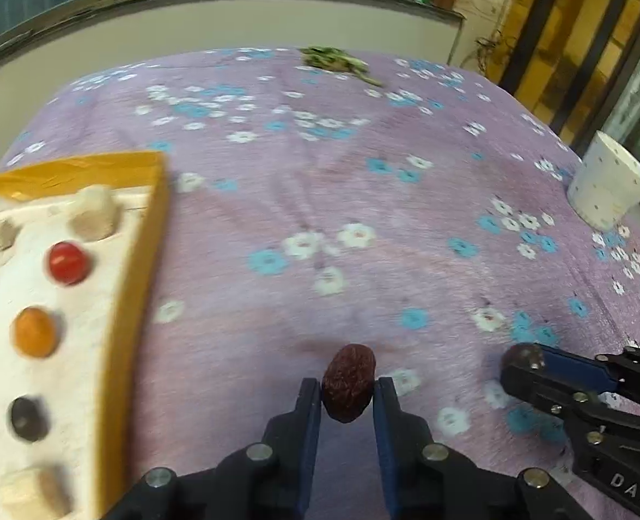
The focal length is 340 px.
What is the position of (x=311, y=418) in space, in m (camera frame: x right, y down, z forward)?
(-0.003, 0.045, 0.088)

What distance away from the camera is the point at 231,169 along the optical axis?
0.916 ft

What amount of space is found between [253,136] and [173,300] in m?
0.196

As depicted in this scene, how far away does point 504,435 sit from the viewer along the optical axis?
0.157 m

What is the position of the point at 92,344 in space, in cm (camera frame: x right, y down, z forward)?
(-14.0, 4.6, 16.5)

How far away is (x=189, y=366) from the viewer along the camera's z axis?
0.550 feet

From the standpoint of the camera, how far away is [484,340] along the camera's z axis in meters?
0.199

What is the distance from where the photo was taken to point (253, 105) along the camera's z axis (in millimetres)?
370

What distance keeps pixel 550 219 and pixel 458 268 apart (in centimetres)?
17.5

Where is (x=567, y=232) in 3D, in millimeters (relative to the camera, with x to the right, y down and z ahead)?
(272, -40, 298)

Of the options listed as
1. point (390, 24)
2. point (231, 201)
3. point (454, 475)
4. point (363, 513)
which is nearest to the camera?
point (454, 475)

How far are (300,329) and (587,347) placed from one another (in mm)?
234

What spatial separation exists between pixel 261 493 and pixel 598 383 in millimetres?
171

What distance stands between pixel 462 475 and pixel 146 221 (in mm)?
205

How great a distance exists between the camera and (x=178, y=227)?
231 millimetres

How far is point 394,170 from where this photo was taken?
1.000 feet

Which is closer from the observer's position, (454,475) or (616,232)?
(454,475)

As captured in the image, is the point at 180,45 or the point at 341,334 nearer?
the point at 341,334

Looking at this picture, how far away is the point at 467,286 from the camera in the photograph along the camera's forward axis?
0.226 meters

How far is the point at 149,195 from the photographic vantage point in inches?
7.68

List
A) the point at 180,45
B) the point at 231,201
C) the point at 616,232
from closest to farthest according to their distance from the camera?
the point at 231,201 < the point at 616,232 < the point at 180,45

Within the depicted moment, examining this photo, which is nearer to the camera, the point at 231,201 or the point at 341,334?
the point at 341,334

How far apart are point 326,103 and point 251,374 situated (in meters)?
0.344
